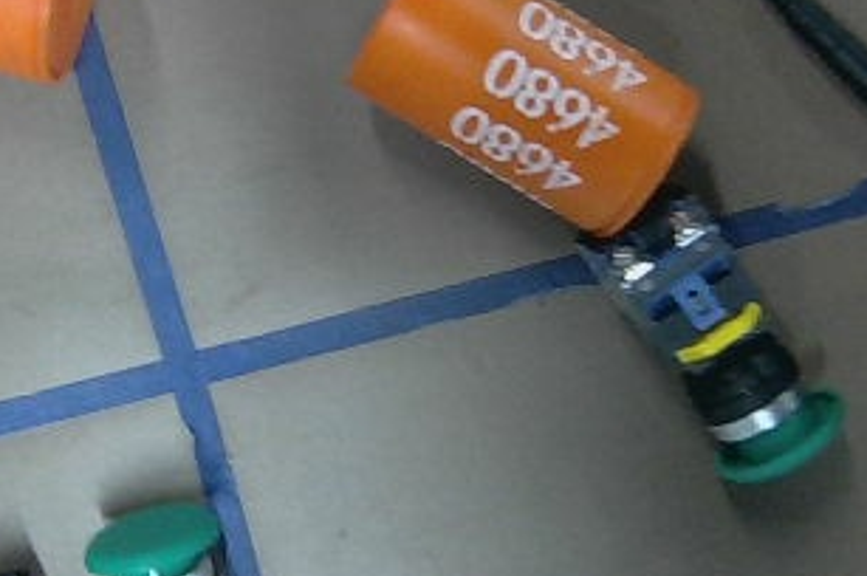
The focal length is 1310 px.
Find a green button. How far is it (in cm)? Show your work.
Position in the image: (153, 543)
Edge pixels: (89, 567), (218, 524)
Apparent size = √((218 - 89)² + (567 - 524)²) = 136 px
True size ≈ 3.7 cm
Depth = focal length · true size / apparent size = 1310 · 3.7 / 136 = 35.6 cm
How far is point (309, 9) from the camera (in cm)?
36.7
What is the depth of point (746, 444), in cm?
35.1
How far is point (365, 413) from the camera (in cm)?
38.3
